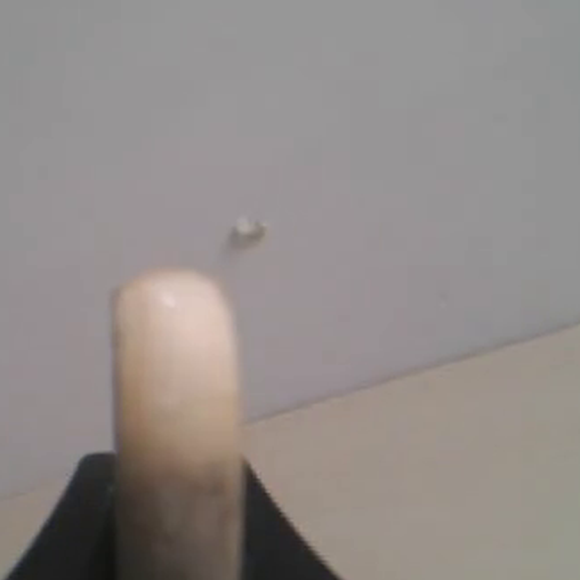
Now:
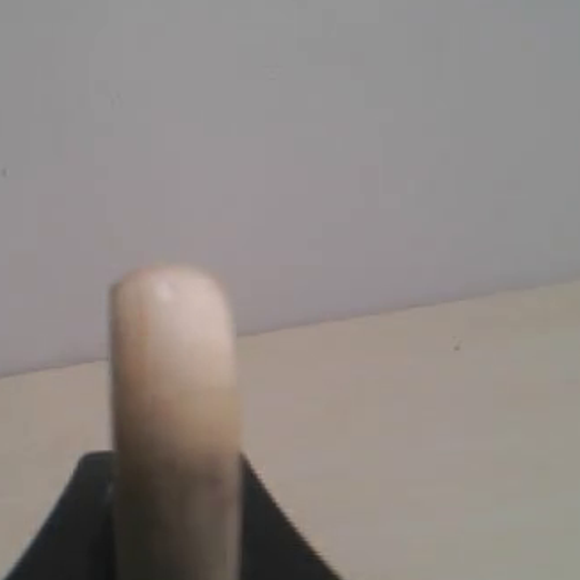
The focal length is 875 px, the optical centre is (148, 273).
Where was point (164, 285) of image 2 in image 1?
moved
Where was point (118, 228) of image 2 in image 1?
out of view
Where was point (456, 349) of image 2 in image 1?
out of view
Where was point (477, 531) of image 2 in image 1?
out of view
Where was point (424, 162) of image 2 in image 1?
out of view
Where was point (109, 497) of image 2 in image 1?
on the gripper
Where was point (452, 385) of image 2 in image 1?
out of view
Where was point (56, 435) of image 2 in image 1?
out of view
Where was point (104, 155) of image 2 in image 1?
out of view
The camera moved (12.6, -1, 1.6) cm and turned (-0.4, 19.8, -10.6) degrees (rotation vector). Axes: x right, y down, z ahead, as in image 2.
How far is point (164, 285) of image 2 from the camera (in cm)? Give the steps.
Match in image 1: it moved, so can't triangulate
Estimated depth ≈ 7.8 cm
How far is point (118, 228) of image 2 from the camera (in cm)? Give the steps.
Match in image 1: out of view, so can't triangulate
Estimated depth ≈ 47.1 cm
